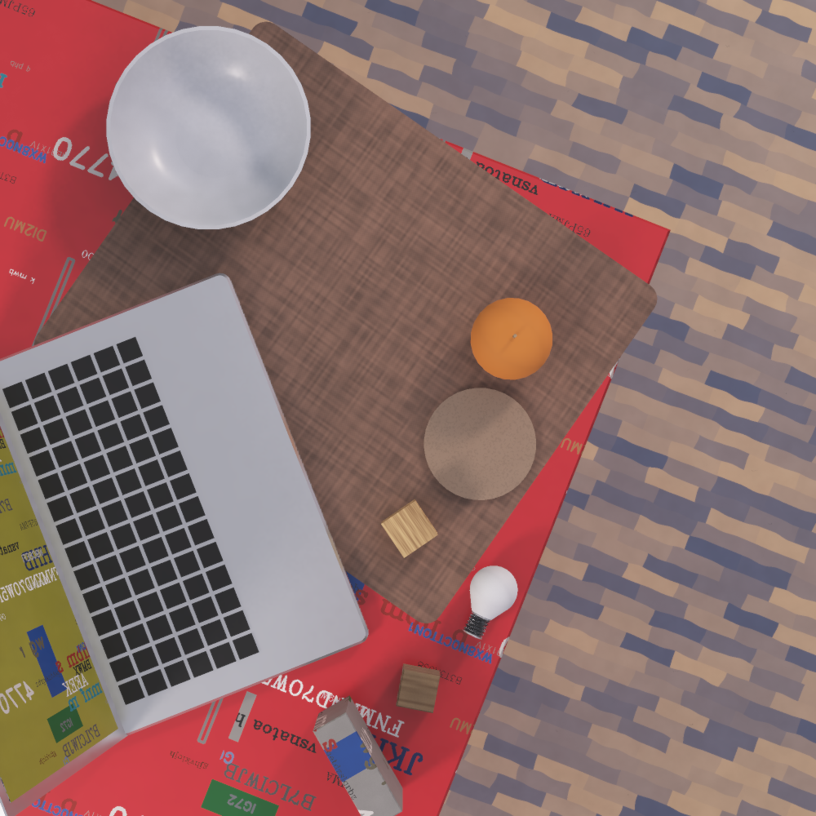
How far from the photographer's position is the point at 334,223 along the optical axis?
1.149 meters

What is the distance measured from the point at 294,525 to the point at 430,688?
163mm

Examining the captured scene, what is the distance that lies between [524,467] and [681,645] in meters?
0.947

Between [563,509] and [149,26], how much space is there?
3.432ft

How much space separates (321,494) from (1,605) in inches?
10.13

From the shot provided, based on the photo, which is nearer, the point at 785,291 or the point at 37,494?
the point at 37,494

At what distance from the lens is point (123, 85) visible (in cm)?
111.1

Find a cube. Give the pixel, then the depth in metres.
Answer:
(418, 688), 1.115 metres

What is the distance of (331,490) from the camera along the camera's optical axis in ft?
3.758

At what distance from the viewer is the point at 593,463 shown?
2.005 meters

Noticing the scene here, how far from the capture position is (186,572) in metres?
1.132

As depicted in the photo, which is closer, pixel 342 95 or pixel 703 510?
pixel 342 95

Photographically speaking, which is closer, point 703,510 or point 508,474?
point 508,474

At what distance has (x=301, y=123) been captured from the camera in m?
1.119

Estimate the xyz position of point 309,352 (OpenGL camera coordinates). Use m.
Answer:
(-0.077, 0.044, -1.147)

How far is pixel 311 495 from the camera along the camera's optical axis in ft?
3.719

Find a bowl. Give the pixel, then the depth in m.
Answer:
[208,127], 1.146 m

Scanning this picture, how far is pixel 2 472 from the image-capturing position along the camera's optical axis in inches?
43.44

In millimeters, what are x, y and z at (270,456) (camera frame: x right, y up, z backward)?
(-107, -38, -1134)
